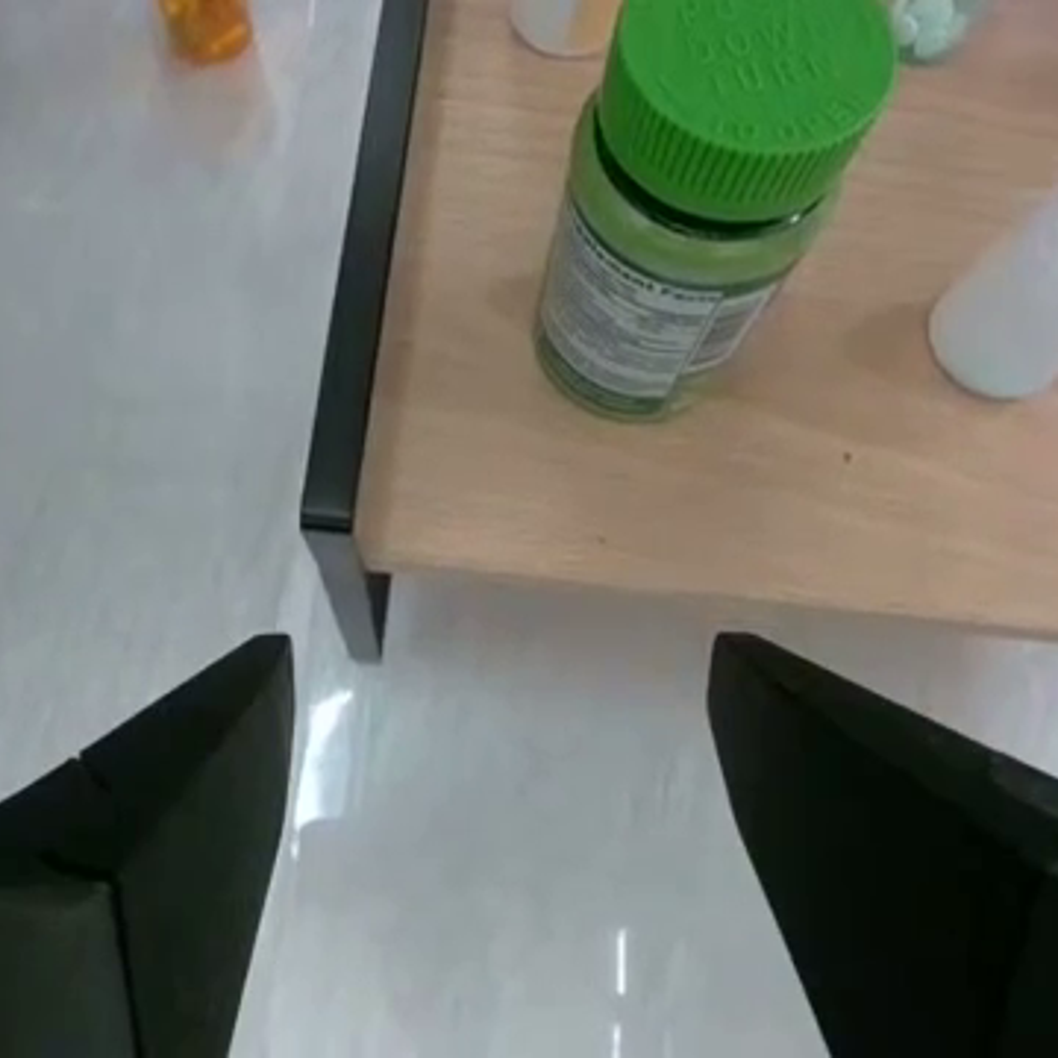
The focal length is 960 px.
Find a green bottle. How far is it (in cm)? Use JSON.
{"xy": [739, 104], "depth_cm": 14.1}
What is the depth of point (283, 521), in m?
0.377
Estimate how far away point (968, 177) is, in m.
0.249
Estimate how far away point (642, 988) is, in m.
0.328
